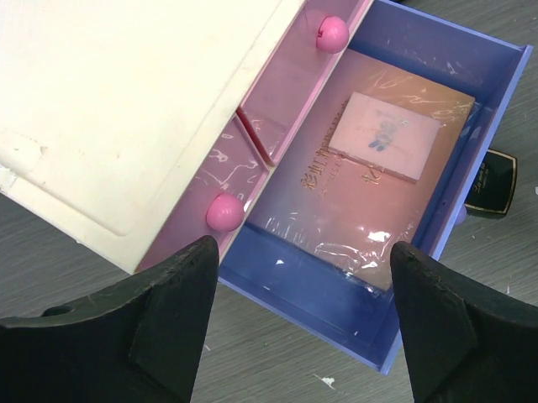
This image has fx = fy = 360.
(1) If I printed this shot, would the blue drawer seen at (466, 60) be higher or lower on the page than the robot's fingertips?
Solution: higher
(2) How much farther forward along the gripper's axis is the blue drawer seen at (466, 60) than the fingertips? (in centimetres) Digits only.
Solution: 16.9
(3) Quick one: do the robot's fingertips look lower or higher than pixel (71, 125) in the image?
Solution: lower
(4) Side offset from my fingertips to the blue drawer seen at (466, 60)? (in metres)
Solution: right by 0.120
